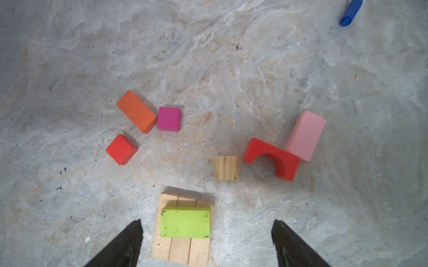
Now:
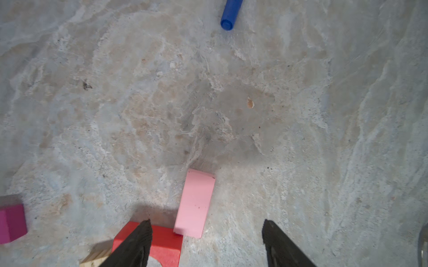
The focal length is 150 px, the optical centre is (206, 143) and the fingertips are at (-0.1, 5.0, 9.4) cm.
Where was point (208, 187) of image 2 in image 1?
[321, 125]
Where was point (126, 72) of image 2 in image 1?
[265, 43]
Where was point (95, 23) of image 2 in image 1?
[251, 12]
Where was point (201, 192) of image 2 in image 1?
[314, 127]
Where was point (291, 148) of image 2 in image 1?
[388, 117]
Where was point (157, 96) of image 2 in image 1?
[284, 61]
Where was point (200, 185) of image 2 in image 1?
[314, 121]
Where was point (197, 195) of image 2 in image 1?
[310, 128]
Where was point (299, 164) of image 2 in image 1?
[395, 131]
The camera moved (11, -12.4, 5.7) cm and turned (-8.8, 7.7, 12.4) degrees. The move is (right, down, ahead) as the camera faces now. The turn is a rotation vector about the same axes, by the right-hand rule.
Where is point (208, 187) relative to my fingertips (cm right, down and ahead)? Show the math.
In image 1: (321, 125)
Lens distortion: small
Without the rotation = (321, 125) rotated by (8.8, -7.7, -12.4) degrees = (287, 82)
Parallax in y = 82 − 187 = -105 px
Pixels from centre = 82 − 143 = -61 px
Depth = (focal length × move down − pixels from centre × move ahead) ÷ parallax = (150 × (-12.4) − (-61) × 5.7) ÷ (-105) = (-1860 − (-347.7)) ÷ (-105) = -1512.3 ÷ (-105) = 14.4 cm
Right of the camera ≈ 0.2 cm
Down from the camera ≈ 3.9 cm
Offset = (right, down, depth) − fingertips = (0.2, 3.9, 14.4) − (-0.1, 5.0, 9.4) = (0.3, -1.1, 5.0) cm
Would closing now pinch that exact spot? no
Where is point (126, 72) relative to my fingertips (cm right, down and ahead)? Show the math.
In image 1: (265, 43)
Lens distortion: small
Without the rotation = (265, 43) rotated by (8.8, -7.7, -12.4) degrees = (222, 1)
Parallax in x = 222 − 126 = 96 px
Pixels from centre = 222 − 206 = 16 px
Depth = (focal length × move right − pixels from centre × move ahead) ÷ parallax = (150 × 11 − 16 × 5.7) ÷ 96 = (1650 − 91.2) ÷ 96 = 1558.8 ÷ 96 = 16.2 cm
Right of the camera ≈ -8.7 cm
Down from the camera ≈ -7.3 cm
Offset = (right, down, depth) − fingertips = (-8.7, -7.3, 16.2) − (-0.1, 5.0, 9.4) = (-8.6, -12.3, 6.8) cm
Would closing now pinch that exact spot? no
